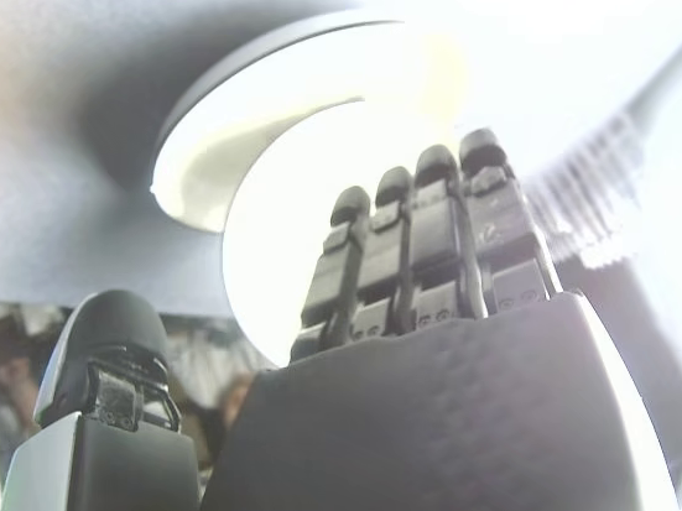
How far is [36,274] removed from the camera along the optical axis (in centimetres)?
29.0

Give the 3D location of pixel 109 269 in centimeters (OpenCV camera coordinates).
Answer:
(-18.5, 1.1, 33.2)

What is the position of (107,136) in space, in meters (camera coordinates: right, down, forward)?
(-0.114, -0.058, 0.204)

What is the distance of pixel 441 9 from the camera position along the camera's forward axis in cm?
21.8

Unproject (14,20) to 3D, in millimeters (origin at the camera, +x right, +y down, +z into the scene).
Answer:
(-108, -78, 137)

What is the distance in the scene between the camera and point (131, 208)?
0.270 metres

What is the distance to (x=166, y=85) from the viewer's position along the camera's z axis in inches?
7.53

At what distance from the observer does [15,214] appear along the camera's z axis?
22.7 cm

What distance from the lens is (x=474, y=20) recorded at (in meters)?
0.237

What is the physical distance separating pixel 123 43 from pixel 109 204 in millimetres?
122

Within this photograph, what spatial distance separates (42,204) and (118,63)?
0.106 metres

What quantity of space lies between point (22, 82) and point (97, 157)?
0.191 feet

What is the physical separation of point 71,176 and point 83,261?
0.354 ft

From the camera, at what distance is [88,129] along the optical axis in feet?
0.637

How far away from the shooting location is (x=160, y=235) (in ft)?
1.052

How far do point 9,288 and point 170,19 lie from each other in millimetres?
243

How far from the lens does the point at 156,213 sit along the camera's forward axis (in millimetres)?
288
